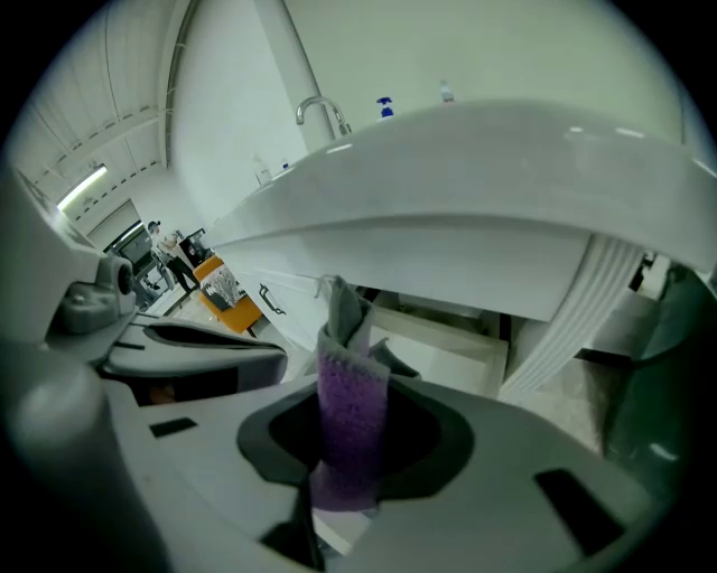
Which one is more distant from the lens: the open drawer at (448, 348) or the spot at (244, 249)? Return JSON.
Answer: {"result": "spot at (244, 249)"}
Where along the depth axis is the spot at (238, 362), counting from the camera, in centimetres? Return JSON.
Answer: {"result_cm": 7.4}
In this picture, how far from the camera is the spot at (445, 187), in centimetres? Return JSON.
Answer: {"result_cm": 6.3}
